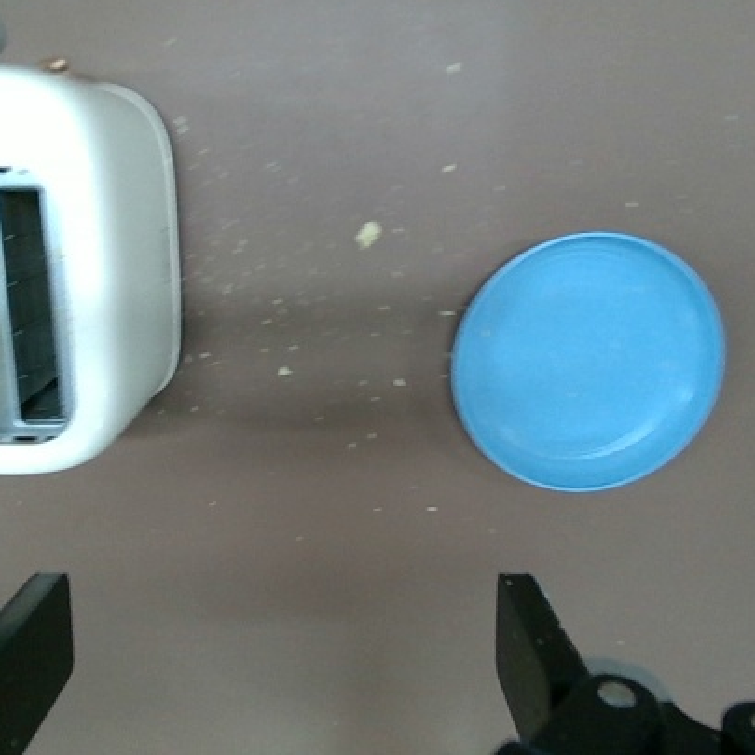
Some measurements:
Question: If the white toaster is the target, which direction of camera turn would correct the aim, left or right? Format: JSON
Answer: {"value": "left"}

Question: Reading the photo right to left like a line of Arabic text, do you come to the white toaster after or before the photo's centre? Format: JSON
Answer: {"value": "after"}

